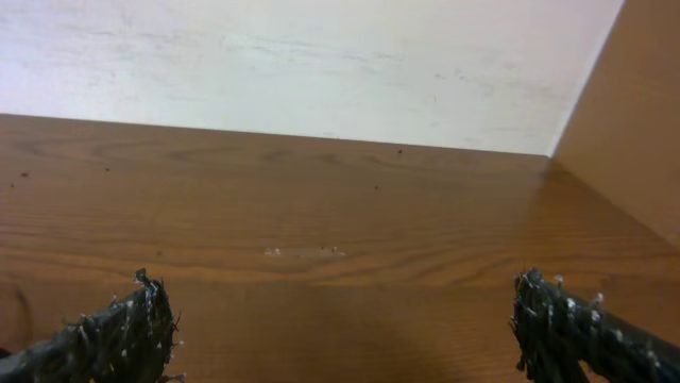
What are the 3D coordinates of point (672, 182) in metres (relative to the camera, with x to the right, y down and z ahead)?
(0.458, -0.010, 0.468)

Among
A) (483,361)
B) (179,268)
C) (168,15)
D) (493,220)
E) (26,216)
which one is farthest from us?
(168,15)

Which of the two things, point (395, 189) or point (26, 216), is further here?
point (395, 189)

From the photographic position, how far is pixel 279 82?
0.56m

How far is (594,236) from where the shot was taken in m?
0.45

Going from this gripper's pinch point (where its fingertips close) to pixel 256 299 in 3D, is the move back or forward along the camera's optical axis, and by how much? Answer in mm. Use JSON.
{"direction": "forward", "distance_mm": 206}

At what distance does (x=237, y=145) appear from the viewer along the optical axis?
55.1cm

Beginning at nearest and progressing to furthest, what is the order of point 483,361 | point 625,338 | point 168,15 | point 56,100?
point 625,338
point 483,361
point 168,15
point 56,100

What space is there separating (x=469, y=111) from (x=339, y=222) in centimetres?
36.4

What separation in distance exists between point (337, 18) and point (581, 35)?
1.360ft

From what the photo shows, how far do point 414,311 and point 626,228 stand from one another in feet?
1.26

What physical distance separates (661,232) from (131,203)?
694 millimetres

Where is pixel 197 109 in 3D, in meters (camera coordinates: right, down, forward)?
(-0.230, -0.133, 0.565)

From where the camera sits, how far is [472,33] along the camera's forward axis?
1.820 feet

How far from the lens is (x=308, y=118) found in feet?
1.95

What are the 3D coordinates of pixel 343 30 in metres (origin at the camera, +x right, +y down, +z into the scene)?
(0.011, -0.246, 0.531)

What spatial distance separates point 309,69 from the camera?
1.818 ft

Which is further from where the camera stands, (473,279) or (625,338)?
(473,279)

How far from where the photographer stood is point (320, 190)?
1.527 ft

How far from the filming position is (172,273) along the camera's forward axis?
31.2 cm

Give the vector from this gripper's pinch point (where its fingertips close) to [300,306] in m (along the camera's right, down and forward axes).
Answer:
(-0.032, 0.067, 0.205)

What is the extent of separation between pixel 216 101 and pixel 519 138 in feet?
1.83

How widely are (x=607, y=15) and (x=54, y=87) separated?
0.89 metres

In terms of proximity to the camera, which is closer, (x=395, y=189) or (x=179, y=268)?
(x=179, y=268)

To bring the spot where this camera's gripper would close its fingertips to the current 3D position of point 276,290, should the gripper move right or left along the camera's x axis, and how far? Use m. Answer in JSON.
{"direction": "left", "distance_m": 0.054}

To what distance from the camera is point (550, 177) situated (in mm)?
600

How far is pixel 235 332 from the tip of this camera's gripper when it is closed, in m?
0.21
